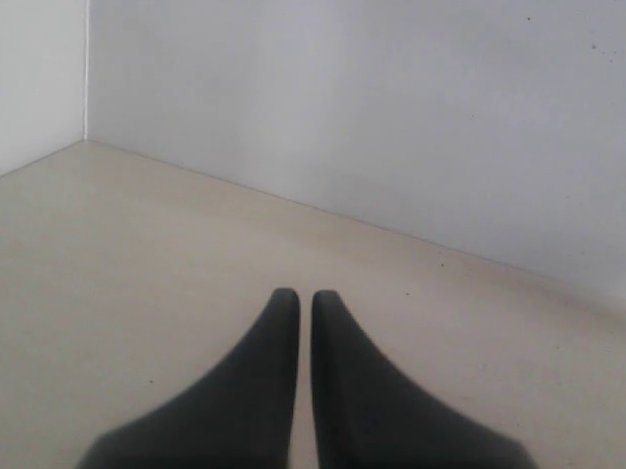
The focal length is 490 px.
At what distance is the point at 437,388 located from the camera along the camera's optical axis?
0.433 m

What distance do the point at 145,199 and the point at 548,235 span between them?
0.504m

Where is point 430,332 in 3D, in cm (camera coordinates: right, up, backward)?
(11.7, -9.7, -50.0)

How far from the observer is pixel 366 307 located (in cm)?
51.2

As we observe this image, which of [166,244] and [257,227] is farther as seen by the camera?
[257,227]

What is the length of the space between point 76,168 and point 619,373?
663mm

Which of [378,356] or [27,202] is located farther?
[27,202]

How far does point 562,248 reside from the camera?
634 mm

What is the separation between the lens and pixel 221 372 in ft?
0.255

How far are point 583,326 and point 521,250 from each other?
118mm

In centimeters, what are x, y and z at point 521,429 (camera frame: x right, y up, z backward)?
(16.9, -15.7, -41.4)

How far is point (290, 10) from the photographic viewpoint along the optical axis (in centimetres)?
57.1

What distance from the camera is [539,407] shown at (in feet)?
1.443

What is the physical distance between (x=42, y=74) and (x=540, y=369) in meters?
0.636

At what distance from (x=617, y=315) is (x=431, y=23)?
40.9cm

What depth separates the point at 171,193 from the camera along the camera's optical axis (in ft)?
2.093

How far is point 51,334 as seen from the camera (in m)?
0.395

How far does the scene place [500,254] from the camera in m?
0.657

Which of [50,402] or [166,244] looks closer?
[50,402]

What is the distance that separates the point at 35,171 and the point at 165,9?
25.5 centimetres

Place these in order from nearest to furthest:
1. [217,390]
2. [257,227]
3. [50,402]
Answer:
1. [217,390]
2. [50,402]
3. [257,227]

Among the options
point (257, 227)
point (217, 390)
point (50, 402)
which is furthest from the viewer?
point (257, 227)

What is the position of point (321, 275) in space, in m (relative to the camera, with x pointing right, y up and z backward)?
(0.009, -0.045, -0.544)
